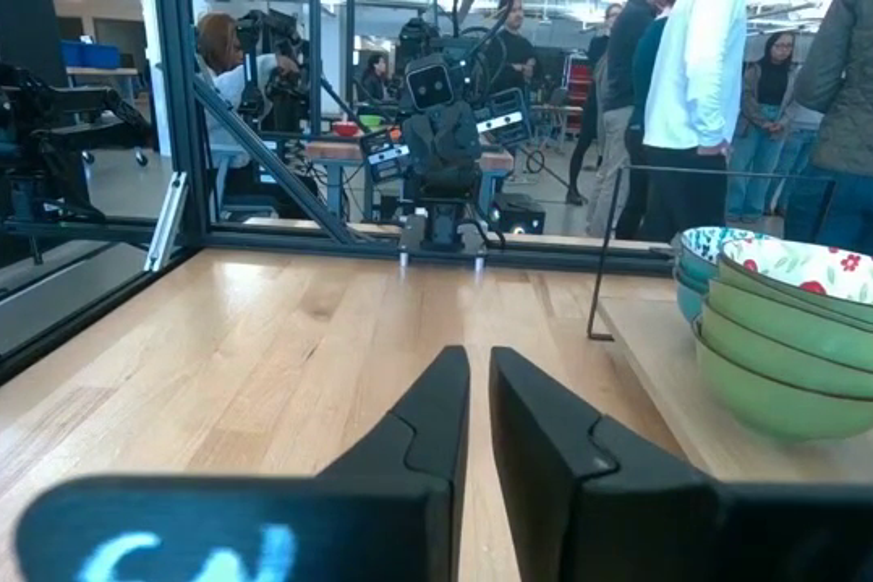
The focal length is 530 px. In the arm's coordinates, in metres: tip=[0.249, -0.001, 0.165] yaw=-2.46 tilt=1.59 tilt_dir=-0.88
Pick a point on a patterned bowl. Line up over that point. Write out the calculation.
Patterned bowl: at (849, 282)
Going straight down, the gripper lands: below the image
Gap right in the image ≈ 0.269 m
Gap up in the image ≈ 0.232 m
Image right, in the arm's axes = (cos(yaw), sin(yaw)) = (cos(-2.46), sin(-2.46)) = (-0.777, -0.630)
Image up, in the arm's axes = (-sin(yaw), cos(yaw)) = (0.630, -0.777)
Move = gap right × image right + gap up × image up = 0.269 × (-0.777, -0.630) + 0.232 × (0.630, -0.777) = (-0.063, -0.350) m
New position = tip + move = (0.249, -0.001) + (-0.063, -0.350) = (0.186, -0.351) m
Distance to move = √((-0.063)² + (-0.350)²) = 0.356 m
Already lined up (within 0.02 m)? 0.356 ≥ 0.02, so no
